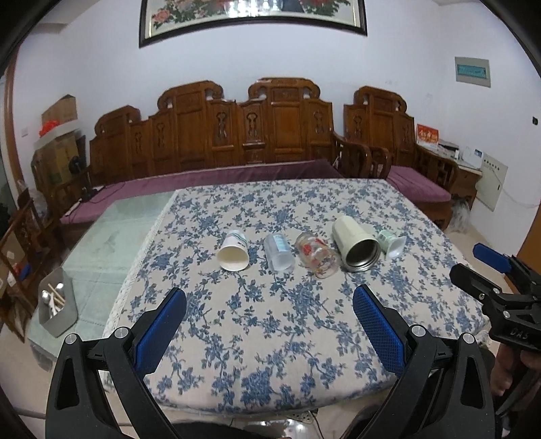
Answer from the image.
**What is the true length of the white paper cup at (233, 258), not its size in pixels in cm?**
My estimate is 10 cm.

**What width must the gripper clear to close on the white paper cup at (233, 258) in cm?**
Best guess: 6 cm.

